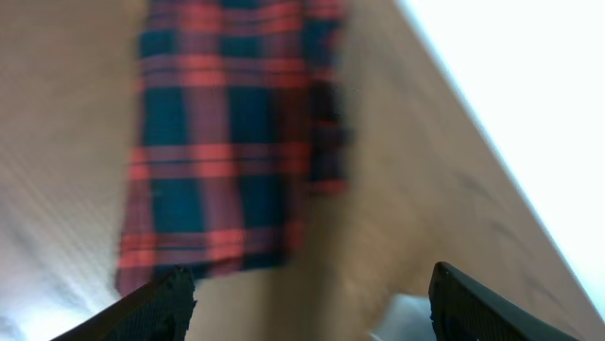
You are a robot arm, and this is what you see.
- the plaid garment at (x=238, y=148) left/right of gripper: Left
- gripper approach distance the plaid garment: 19.1 cm
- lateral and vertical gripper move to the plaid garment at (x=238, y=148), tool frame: Left by 6.0 cm / down by 3.3 cm
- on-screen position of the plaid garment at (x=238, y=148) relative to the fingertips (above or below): Above
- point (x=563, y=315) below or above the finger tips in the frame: Below
